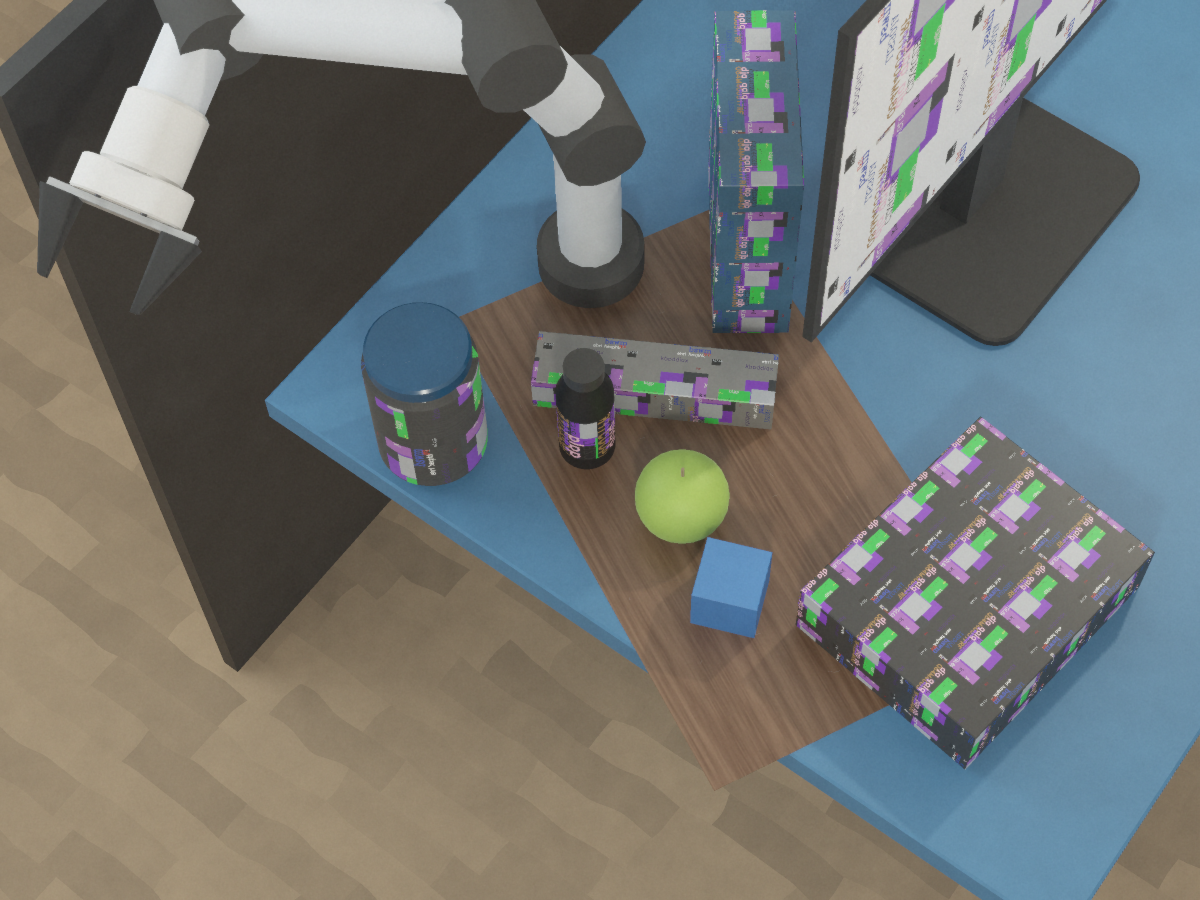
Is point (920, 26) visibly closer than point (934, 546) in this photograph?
Yes

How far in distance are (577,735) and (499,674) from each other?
11.3cm

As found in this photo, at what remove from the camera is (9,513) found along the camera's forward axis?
8.327ft

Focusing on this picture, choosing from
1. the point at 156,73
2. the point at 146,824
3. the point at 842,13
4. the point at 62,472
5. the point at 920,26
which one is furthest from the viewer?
the point at 62,472

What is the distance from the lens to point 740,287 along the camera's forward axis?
1668mm

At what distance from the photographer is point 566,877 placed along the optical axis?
2314mm

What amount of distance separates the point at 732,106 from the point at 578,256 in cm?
19.1

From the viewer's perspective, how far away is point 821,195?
4.589ft

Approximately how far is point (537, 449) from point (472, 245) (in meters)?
0.198

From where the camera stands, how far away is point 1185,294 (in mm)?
1736

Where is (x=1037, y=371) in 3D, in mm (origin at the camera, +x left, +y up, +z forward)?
(-341, 61, 1704)

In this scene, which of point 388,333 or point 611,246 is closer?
point 388,333

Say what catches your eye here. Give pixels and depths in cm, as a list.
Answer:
- cube (730, 587): 156.5 cm
- box (668, 379): 166.2 cm

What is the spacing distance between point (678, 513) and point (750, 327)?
0.202 m

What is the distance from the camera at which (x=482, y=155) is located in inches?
88.42

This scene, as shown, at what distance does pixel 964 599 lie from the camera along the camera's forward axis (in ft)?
5.066

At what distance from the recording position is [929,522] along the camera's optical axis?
5.165 ft

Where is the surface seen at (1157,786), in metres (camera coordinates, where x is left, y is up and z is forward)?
(-0.392, -0.236, 1.538)
